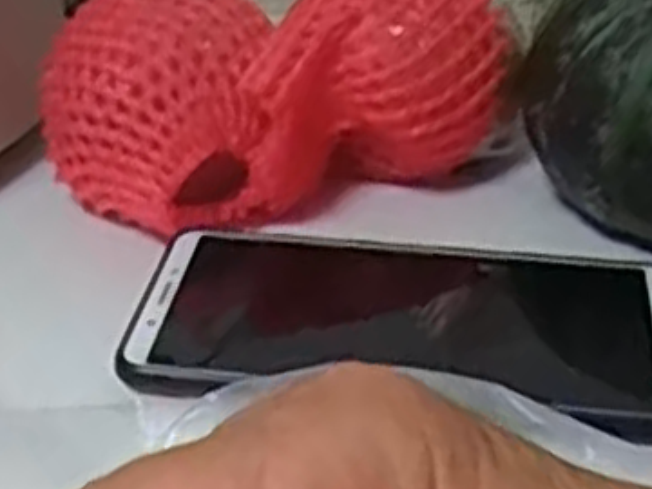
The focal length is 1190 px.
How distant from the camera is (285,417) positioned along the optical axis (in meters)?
0.157

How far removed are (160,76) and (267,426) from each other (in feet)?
0.750

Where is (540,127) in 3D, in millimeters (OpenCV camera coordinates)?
(68, -37, 382)

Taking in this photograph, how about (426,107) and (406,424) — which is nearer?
(406,424)

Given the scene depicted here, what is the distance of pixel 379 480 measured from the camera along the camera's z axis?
0.497ft

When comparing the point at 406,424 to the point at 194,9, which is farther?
the point at 194,9

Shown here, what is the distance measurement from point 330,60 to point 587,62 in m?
0.077

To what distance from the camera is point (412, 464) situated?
153mm

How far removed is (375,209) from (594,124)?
84 mm

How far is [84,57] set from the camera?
376mm

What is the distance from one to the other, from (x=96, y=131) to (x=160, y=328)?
0.075 meters

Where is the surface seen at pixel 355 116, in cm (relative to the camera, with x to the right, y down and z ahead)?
(1.0, -4.1, 38.6)

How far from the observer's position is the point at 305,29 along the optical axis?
37.0 centimetres

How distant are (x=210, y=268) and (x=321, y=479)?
0.249 meters

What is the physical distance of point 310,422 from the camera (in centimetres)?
15.6

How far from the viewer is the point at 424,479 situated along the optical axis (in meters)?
0.152

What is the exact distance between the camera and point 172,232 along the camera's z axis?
375 millimetres

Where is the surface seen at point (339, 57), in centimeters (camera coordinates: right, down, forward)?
(0.4, -5.9, 37.7)

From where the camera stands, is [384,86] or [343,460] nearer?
[343,460]

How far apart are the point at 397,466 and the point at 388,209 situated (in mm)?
259

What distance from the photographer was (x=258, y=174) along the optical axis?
0.380m
